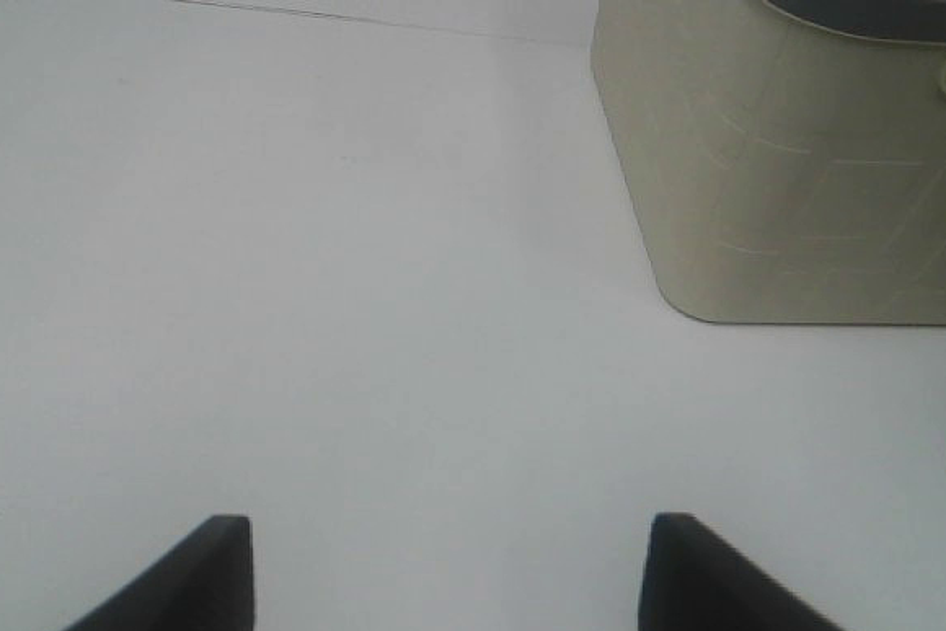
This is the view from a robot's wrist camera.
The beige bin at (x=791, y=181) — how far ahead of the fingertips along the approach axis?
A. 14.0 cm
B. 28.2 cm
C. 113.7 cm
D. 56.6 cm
B. 28.2 cm
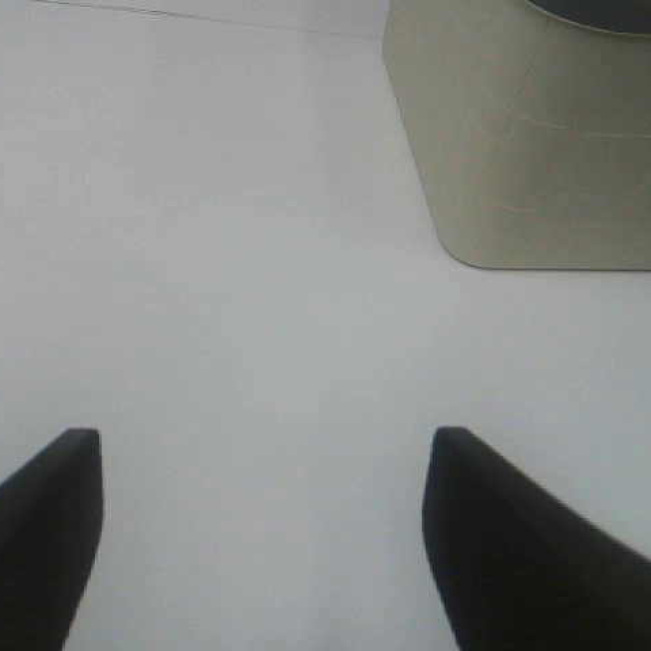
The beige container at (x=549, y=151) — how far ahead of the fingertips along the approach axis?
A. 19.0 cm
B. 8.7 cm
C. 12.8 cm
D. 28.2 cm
D. 28.2 cm
